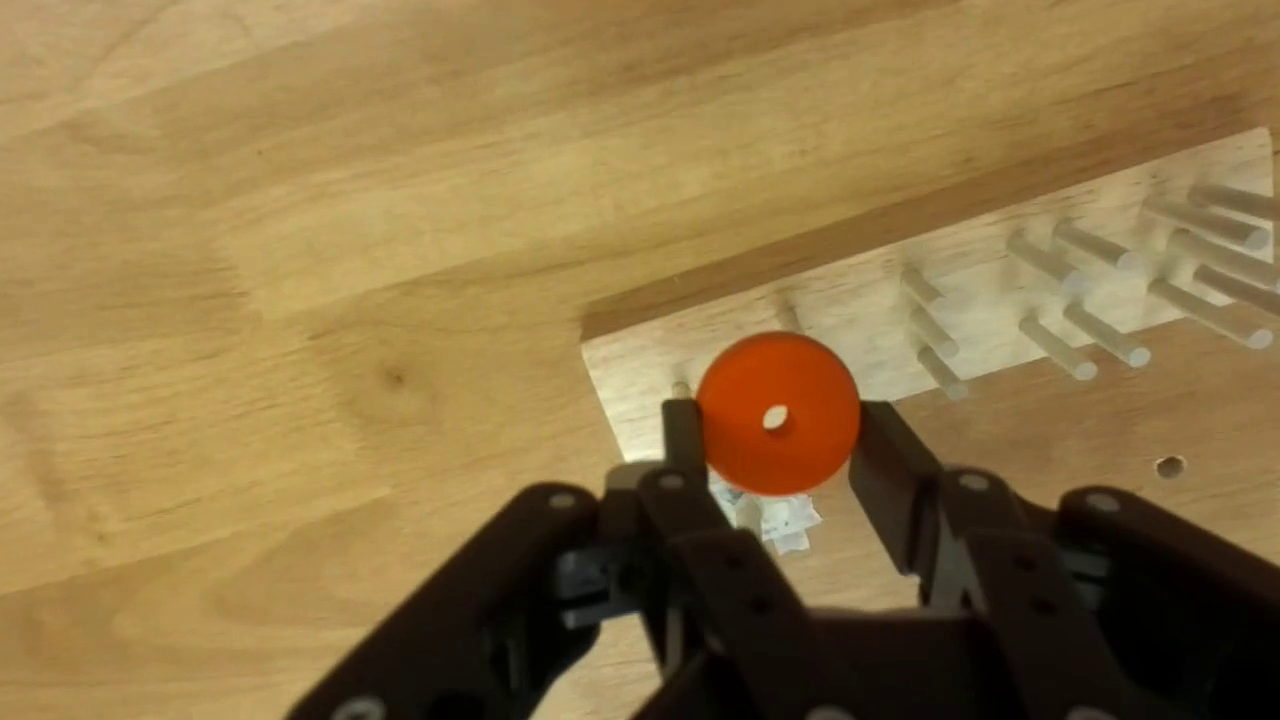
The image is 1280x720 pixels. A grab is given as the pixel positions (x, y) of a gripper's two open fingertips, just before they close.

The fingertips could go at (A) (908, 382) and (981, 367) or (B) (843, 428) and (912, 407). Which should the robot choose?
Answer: A

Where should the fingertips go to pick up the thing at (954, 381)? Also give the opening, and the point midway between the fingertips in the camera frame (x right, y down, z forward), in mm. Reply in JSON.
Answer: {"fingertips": [[895, 367], [988, 337]], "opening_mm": 31, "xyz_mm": [98, -4, 240]}

